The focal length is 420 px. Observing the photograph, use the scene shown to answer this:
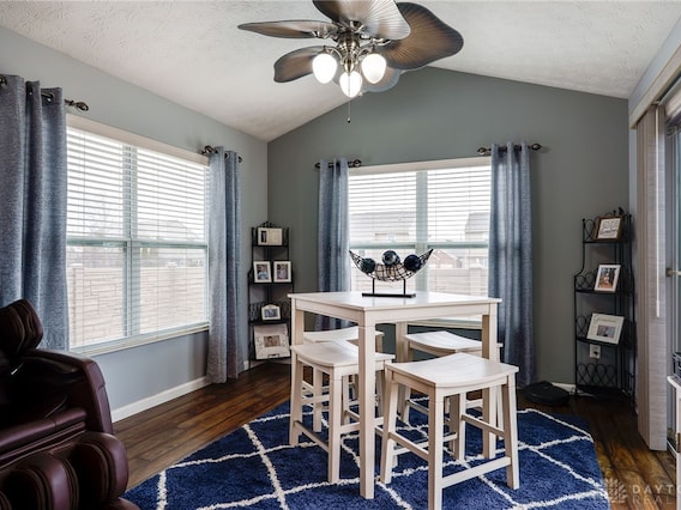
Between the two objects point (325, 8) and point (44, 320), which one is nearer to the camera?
point (325, 8)

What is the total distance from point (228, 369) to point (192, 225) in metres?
1.32

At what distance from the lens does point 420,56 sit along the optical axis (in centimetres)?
209

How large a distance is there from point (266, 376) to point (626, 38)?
12.1 ft

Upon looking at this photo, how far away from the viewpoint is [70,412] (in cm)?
171

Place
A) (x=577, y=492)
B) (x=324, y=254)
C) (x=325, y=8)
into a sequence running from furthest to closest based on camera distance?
(x=324, y=254) → (x=577, y=492) → (x=325, y=8)

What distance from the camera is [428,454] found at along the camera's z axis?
177cm

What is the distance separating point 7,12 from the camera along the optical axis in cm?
221

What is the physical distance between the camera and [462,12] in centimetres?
272

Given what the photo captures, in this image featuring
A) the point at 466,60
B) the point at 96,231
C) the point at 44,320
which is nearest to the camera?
the point at 44,320

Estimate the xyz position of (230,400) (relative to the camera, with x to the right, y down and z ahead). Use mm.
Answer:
(-857, 1137, 3310)

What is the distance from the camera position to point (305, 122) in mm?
4402

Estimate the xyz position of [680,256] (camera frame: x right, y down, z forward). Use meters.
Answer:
(1.95, 0.01, 2.43)

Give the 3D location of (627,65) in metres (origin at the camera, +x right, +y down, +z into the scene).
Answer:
(1.88, -1.24, 2.77)

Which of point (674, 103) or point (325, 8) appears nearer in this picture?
point (325, 8)

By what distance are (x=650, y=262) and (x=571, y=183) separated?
3.88 ft

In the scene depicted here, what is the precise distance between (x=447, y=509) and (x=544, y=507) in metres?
0.43

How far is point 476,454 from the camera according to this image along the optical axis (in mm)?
2352

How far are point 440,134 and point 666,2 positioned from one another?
6.33ft

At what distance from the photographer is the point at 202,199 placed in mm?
3779

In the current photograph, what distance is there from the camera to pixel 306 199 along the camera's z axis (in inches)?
174

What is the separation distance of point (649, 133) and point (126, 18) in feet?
10.2

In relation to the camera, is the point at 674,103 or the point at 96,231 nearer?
the point at 674,103
